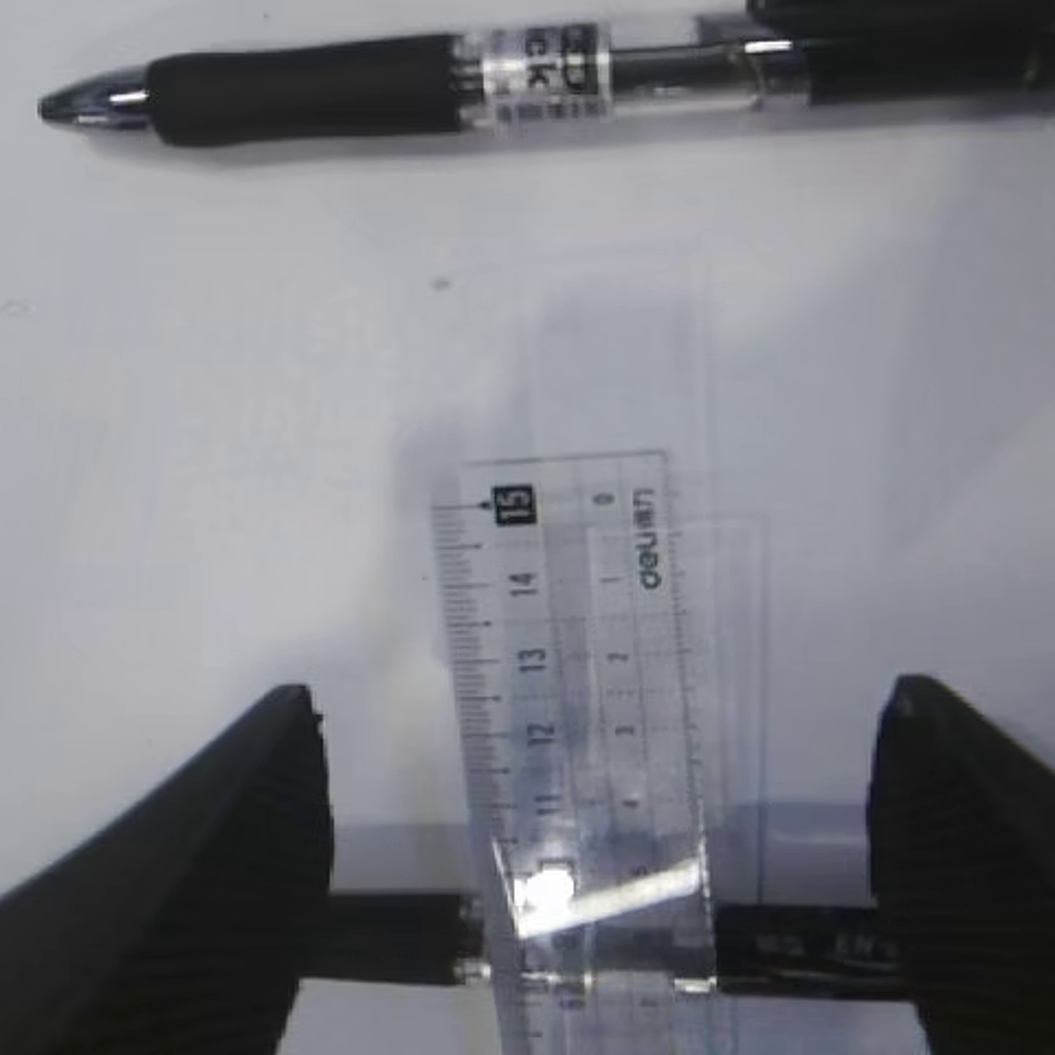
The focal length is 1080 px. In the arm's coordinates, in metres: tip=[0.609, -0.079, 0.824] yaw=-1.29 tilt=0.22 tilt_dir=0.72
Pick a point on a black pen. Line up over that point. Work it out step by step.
Black pen: at (801, 53)
Spot straight below the gripper: (597, 675)
Error right in the picture ~ 0.022 m
Error up in the picture ~ 0.074 m
Picture right, in the arm's axes = (cos(yaw), sin(yaw)) = (cos(-1.29), sin(-1.29)) = (0.277, -0.961)
Picture up, in the arm's axes = (-sin(yaw), cos(yaw)) = (0.961, 0.277)
Move = error right * picture right + error up * picture up = 0.022 * (0.277, -0.961) + 0.074 * (0.961, 0.277) = (0.077, -0.001) m
Goal = tip + move = (0.609, -0.079) + (0.077, -0.001) = (0.686, -0.080) m
Length of the move = sqrt(0.077**2 + (-0.001)**2) = 0.077 m
Lined up already (within 0.02 m)? 0.077 >= 0.02, so no
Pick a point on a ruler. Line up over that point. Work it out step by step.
Ruler: at (565, 614)
Spot straight below the gripper: (597, 675)
Error right in the picture ~ -0.004 m
Error up in the picture ~ 0.008 m
Picture right, in the arm's axes = (cos(yaw), sin(yaw)) = (cos(-1.29), sin(-1.29)) = (0.277, -0.961)
Picture up, in the arm's axes = (-sin(yaw), cos(yaw)) = (0.961, 0.277)
Move = error right * picture right + error up * picture up = -0.004 * (0.277, -0.961) + 0.008 * (0.961, 0.277) = (0.007, 0.006) m
Goal = tip + move = (0.609, -0.079) + (0.007, 0.006) = (0.616, -0.073) m
Length of the move = sqrt(0.007**2 + 0.006**2) = 0.009 m
Lined up already (within 0.02 m)? 0.009 < 0.02, so yes
